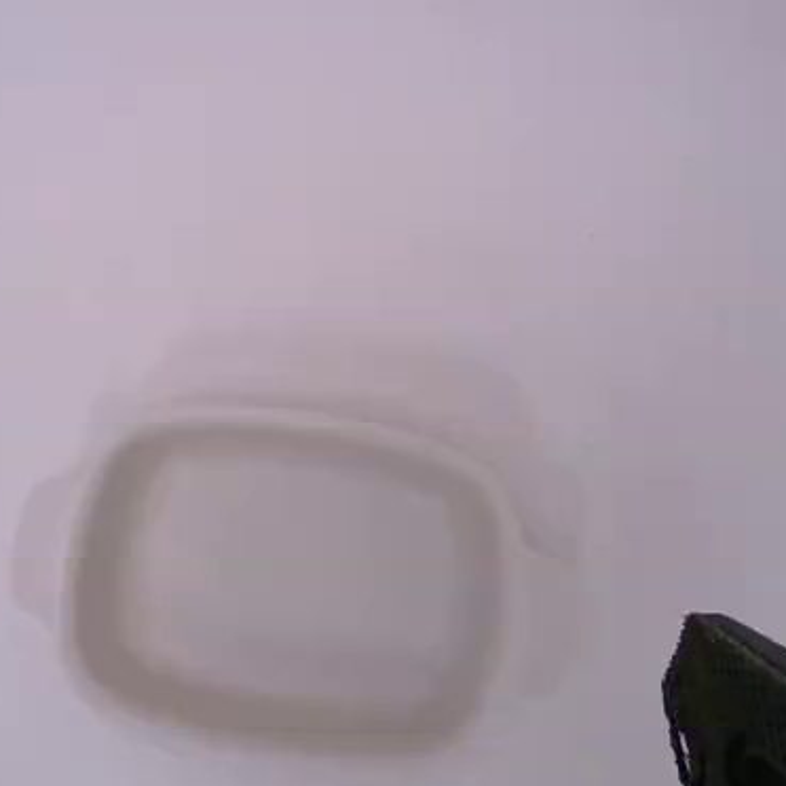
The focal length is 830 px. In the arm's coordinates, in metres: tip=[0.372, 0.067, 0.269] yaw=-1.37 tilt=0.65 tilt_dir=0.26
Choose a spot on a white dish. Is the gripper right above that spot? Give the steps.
White dish: pixel (303, 577)
Spot straight below the gripper: (312, 561)
Error right in the picture: about -0.004 m
Error up in the picture: about -0.007 m
Picture right, in the arm's axes = (cos(yaw), sin(yaw)) = (cos(-1.37), sin(-1.37)) = (0.199, -0.980)
Picture up, in the arm's axes = (-sin(yaw), cos(yaw)) = (0.980, 0.199)
Move = error right * picture right + error up * picture up = -0.004 * (0.199, -0.980) + (-0.007) * (0.980, 0.199) = (-0.008, 0.003) m
New position = tip + move = (0.372, 0.067) + (-0.008, 0.003) = (0.364, 0.070) m
Distance to move = sqrt((-0.008)^2 + 0.003^2) = 0.009 m
Lined up (within 0.02 m)? 0.009 < 0.02, so yes
